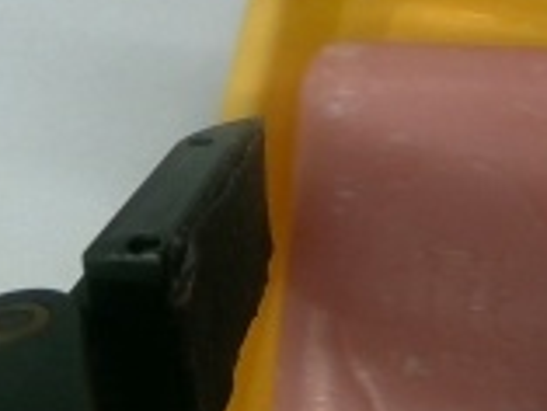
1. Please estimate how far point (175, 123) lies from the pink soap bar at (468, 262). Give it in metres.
Around 0.09 metres
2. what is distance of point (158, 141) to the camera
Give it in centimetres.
Around 16 centimetres
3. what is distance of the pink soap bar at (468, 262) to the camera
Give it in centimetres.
Around 9 centimetres
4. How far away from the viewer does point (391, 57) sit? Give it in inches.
Around 4 inches
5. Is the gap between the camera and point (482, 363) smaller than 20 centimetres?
Yes
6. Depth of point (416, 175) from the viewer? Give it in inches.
Around 3 inches
